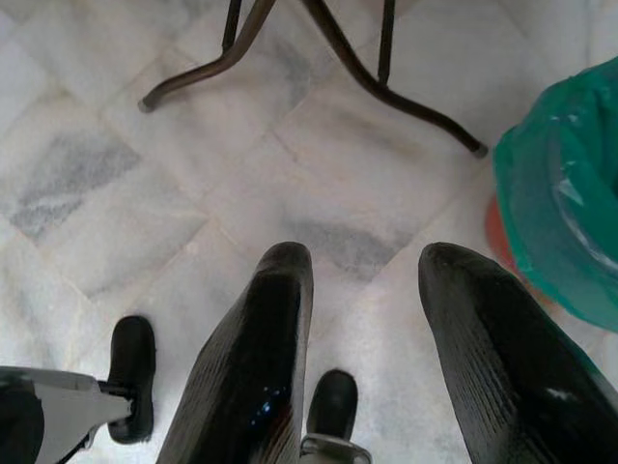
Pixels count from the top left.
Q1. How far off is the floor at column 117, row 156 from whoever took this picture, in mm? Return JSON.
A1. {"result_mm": 739}

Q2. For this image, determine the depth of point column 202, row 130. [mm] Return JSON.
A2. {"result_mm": 743}

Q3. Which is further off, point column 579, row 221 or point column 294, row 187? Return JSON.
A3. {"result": "point column 294, row 187"}

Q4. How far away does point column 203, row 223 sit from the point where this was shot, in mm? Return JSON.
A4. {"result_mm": 703}

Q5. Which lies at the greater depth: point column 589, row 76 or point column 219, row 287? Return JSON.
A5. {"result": "point column 219, row 287"}

